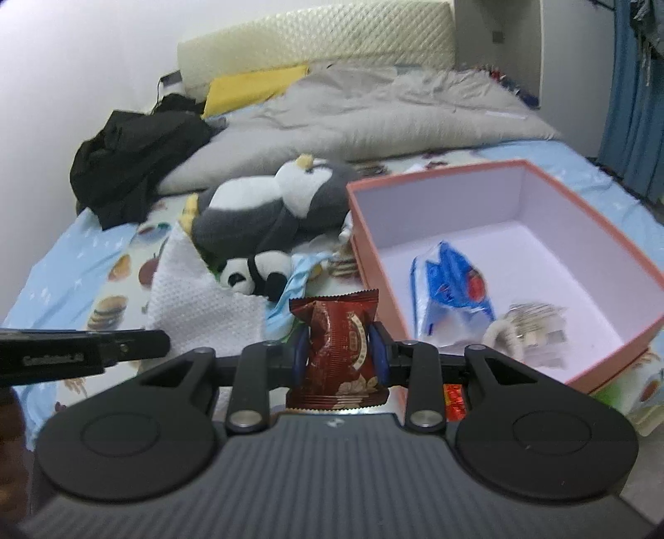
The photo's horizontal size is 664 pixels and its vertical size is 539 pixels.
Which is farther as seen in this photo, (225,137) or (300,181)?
(225,137)

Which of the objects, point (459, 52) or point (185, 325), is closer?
point (185, 325)

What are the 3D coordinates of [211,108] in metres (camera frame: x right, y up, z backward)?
(-0.720, 0.852, -1.518)

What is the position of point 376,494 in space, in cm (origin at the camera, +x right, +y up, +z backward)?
(0.6, -3.7, -3.7)

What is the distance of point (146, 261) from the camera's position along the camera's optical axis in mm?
536

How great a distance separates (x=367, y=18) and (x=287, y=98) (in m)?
0.985

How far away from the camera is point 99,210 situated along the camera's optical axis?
675 mm

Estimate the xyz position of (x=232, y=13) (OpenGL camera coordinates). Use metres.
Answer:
(-0.676, 1.567, -1.438)

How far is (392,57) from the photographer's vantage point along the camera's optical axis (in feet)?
5.277

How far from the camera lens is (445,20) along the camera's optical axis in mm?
1445

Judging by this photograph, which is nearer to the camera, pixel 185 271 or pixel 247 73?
pixel 185 271

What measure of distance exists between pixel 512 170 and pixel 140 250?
28.85 inches

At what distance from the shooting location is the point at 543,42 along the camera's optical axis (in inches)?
45.01

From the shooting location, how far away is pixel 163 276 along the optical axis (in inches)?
7.79

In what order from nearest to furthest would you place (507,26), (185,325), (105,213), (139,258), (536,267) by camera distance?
(185,325)
(536,267)
(139,258)
(105,213)
(507,26)

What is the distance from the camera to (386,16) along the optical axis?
1.451 meters

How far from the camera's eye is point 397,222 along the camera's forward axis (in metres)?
0.453

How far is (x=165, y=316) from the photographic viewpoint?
0.187m

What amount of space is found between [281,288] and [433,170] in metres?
0.269

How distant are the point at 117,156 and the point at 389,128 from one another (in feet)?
2.349

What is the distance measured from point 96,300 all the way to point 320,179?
0.493 metres

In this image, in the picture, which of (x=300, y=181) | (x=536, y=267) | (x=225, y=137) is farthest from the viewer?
(x=225, y=137)

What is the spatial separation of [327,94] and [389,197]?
78.9 cm
